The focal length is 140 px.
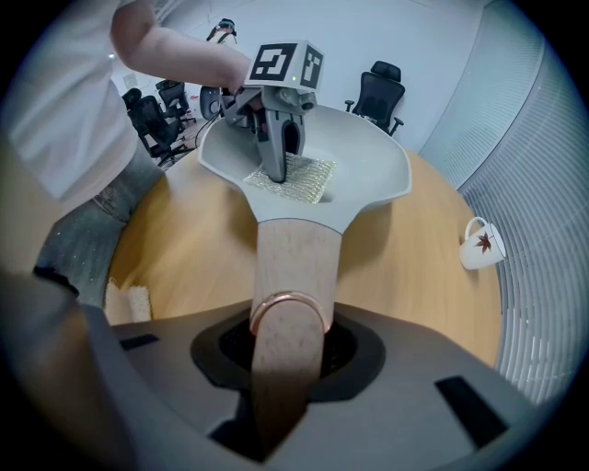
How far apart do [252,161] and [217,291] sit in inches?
8.59

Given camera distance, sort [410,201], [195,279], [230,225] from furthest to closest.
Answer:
[410,201] → [230,225] → [195,279]

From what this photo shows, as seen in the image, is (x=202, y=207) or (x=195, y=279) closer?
(x=195, y=279)

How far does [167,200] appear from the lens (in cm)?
21.6

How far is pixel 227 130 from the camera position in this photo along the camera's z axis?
0.184m

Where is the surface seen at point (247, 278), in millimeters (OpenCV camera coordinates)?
(-58, 60, 163)

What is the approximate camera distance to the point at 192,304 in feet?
0.470

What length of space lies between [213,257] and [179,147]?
112.05 inches

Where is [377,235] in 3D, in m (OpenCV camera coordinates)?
(0.138, 0.007, 0.205)

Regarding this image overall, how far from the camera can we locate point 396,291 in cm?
16.4

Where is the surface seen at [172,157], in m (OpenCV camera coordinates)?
(-2.041, -1.232, 1.723)

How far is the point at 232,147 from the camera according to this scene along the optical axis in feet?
0.653

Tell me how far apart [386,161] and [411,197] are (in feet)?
0.444

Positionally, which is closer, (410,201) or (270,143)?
(270,143)

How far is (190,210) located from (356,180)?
298mm

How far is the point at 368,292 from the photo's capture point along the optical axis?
0.537ft

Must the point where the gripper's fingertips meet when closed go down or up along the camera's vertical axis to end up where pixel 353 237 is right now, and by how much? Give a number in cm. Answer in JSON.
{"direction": "up", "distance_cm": 4.2}

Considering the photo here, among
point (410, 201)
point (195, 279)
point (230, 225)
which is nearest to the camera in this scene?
point (195, 279)

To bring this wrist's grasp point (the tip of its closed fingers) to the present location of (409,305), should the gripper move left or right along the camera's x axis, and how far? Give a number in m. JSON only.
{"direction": "right", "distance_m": 0.175}

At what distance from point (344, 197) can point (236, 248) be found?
0.609 feet

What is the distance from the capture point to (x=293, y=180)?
202 mm

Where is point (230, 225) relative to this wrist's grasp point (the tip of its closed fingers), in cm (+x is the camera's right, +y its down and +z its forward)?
(-8.7, -6.0, 9.0)

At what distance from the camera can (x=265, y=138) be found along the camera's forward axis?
6.34 inches

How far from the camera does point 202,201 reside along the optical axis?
0.706ft

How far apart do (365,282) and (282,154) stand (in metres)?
0.213

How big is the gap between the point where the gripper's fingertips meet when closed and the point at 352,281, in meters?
0.108

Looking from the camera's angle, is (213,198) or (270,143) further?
(213,198)
